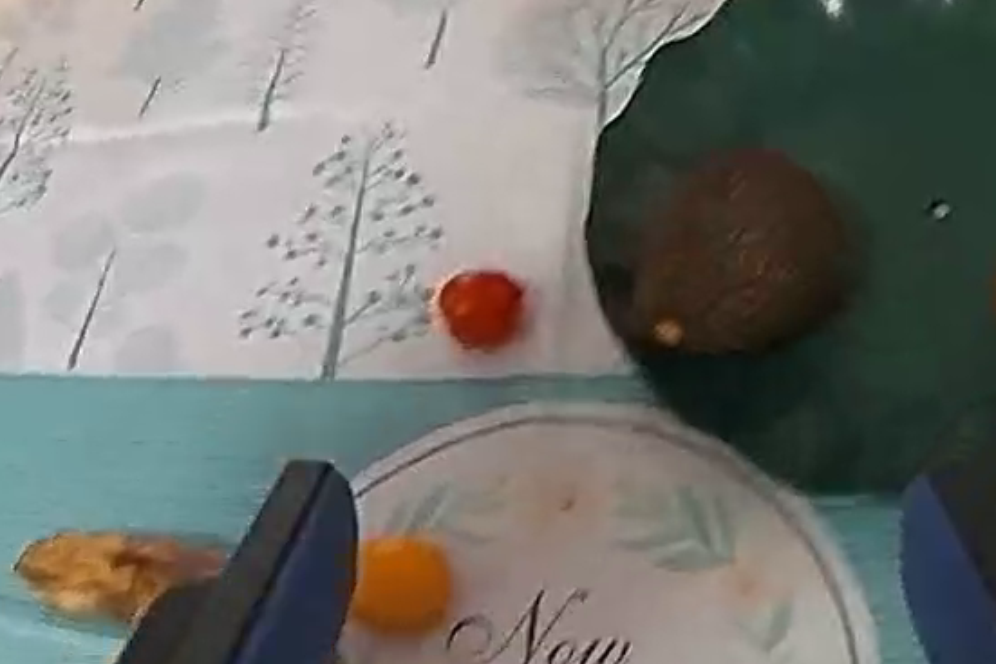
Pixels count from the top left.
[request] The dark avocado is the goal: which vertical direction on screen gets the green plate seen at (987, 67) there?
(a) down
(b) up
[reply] (a) down
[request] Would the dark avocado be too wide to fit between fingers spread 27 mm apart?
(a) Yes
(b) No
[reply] (a) Yes
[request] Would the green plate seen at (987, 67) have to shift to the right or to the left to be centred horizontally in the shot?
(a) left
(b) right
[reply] (a) left
